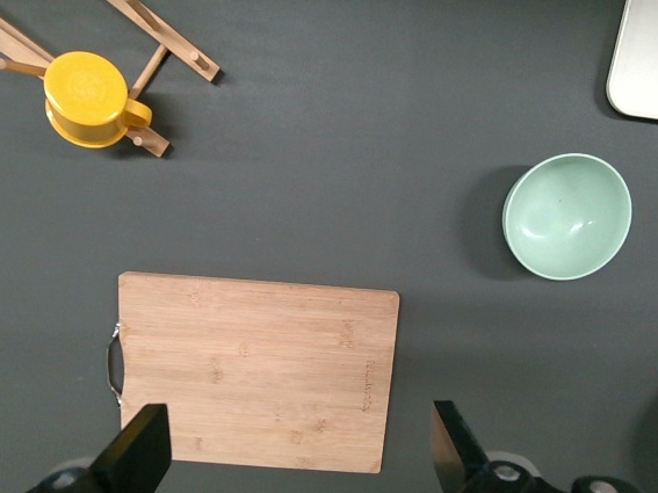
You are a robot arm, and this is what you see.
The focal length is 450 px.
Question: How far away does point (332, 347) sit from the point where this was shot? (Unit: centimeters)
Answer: 53.8 centimeters

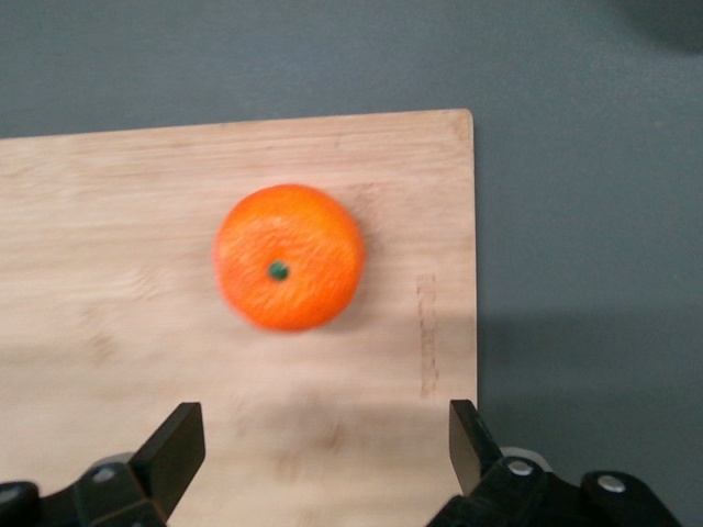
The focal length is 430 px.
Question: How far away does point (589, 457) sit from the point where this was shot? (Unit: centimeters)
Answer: 25.1 centimeters

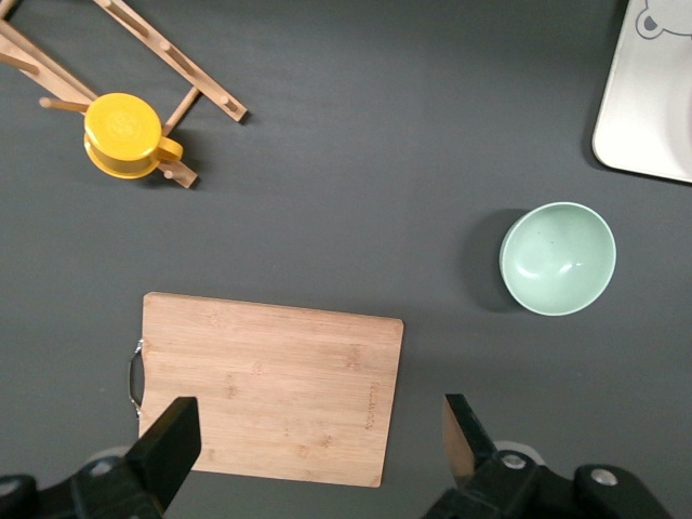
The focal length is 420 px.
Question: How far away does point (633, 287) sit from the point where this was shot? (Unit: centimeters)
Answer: 55.1 centimeters

